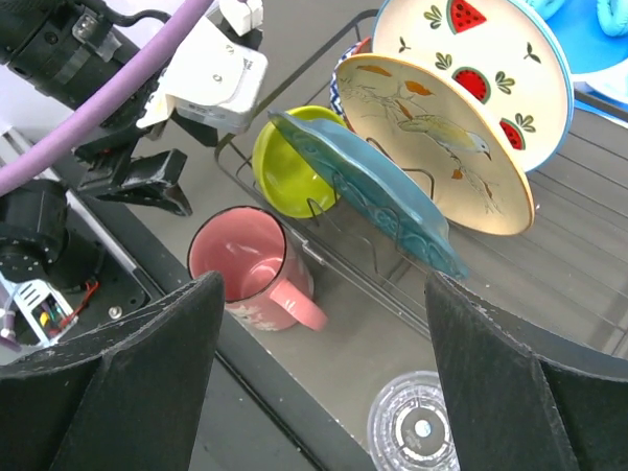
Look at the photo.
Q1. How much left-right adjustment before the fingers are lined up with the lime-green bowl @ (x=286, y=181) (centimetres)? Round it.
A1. Left 4 centimetres.

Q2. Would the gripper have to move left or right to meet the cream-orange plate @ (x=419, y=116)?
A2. Right.

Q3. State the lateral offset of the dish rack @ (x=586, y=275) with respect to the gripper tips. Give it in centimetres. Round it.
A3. Right 25 centimetres.

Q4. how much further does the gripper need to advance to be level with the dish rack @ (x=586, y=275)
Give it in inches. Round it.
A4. 5 inches.

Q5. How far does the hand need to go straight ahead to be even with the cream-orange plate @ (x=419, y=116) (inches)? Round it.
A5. 8 inches.

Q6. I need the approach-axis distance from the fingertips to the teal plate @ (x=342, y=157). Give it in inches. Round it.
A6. 4 inches.

